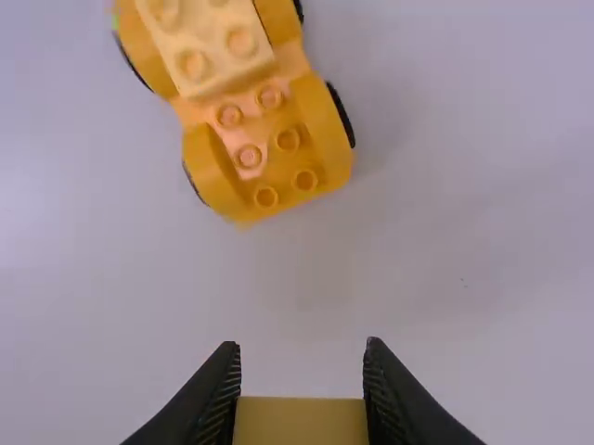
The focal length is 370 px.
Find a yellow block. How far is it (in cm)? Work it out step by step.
Position in the image: (300, 422)
Edges: (235, 420), (366, 420)
Size in pixels = 366 - 235 = 131 px
Real size ≈ 3.1 cm
Depth = focal length × real size / size in pixels = 370 × 3.1 / 131 = 8.8 cm
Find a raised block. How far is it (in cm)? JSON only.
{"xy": [206, 42], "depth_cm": 10.2}
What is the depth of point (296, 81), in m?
0.119
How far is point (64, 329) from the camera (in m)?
0.176
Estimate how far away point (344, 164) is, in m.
0.129
